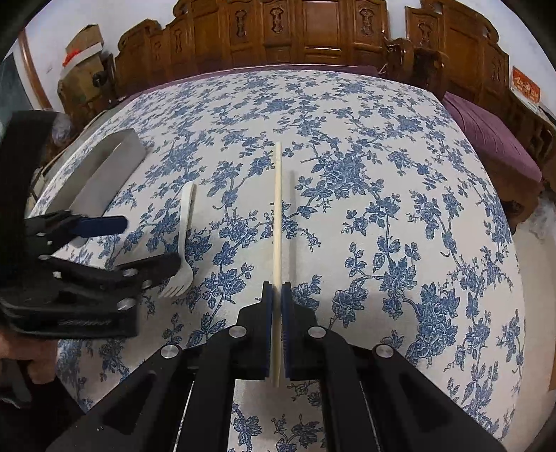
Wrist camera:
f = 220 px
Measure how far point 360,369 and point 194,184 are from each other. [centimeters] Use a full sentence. The estimated distance from point 194,184 to point 360,369 is 24.4 centimetres.
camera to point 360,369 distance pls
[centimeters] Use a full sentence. The camera is separated from point 360,369 by 6.3 centimetres.
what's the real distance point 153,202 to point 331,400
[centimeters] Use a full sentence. The distance separating point 153,202 and point 331,400 is roughly 26.7 centimetres.
